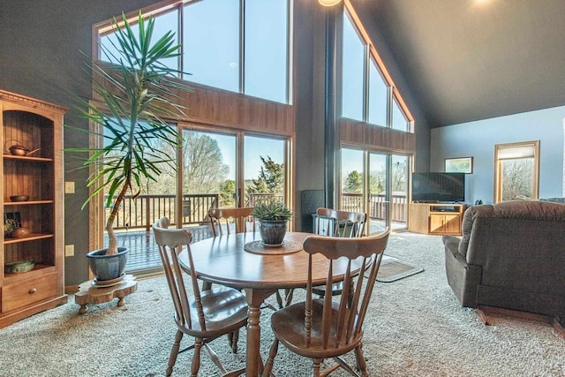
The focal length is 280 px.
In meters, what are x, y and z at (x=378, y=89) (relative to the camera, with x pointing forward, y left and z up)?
(6.34, -2.20, 2.28)

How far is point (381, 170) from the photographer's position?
6363 mm

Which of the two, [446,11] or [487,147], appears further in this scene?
[487,147]

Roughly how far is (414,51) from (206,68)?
15.1 ft

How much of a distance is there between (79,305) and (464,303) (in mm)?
3494

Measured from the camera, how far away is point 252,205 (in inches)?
171

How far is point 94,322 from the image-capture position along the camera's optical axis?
2.26 metres

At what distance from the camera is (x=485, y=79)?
552 centimetres

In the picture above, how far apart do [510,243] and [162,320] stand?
2.95m

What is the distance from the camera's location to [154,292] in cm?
288

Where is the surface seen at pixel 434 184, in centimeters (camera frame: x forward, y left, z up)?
(655, -362, 8)

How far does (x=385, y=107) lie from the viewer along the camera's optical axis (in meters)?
6.47

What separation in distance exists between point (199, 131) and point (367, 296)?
3.19m

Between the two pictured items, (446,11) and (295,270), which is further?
(446,11)

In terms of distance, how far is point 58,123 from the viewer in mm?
2543

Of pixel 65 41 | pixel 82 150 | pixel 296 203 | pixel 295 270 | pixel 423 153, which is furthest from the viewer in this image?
pixel 423 153

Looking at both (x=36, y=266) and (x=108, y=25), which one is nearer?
(x=36, y=266)

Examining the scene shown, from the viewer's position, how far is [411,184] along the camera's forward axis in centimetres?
675

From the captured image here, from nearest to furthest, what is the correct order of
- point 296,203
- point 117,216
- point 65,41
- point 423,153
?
point 65,41 < point 117,216 < point 296,203 < point 423,153

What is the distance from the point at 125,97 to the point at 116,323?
2.42 m

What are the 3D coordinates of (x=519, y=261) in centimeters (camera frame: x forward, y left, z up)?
(225, -193, -60)

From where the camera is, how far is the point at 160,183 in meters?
3.57

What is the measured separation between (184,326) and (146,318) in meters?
1.15
